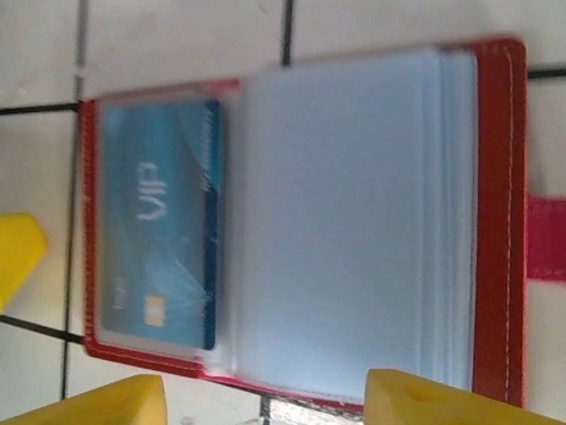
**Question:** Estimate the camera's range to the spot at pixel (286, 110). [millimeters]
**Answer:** Maybe 153 millimeters.

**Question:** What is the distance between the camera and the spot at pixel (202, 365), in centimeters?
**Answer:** The camera is 17.4 centimeters from the spot at pixel (202, 365).

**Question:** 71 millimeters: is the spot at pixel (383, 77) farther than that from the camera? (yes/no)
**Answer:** yes

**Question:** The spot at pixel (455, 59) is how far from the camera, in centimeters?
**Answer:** About 13.3 centimeters from the camera.

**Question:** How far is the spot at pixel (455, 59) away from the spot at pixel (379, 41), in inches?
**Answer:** Close to 1.1 inches.

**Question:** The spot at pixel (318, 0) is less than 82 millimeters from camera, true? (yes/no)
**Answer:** no

